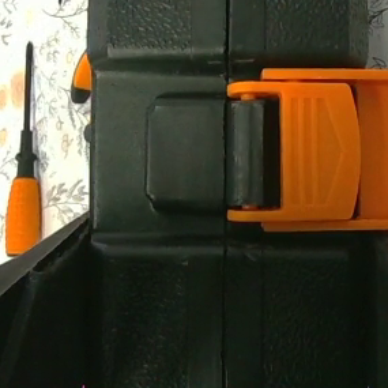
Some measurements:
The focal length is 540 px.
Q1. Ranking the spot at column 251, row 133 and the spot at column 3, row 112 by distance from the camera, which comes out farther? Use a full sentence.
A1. Ranking the spot at column 251, row 133 and the spot at column 3, row 112 by depth, the farther comes out as the spot at column 3, row 112.

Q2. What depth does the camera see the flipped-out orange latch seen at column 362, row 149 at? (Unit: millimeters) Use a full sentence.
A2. The depth at the flipped-out orange latch seen at column 362, row 149 is 119 mm.

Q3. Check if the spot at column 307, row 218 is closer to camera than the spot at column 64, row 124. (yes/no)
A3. Yes.

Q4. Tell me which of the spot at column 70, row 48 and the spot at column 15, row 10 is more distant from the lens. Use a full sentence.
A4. Of the two, the spot at column 70, row 48 and the spot at column 15, row 10, the farther is the spot at column 15, row 10.

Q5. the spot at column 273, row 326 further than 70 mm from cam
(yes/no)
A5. Yes.

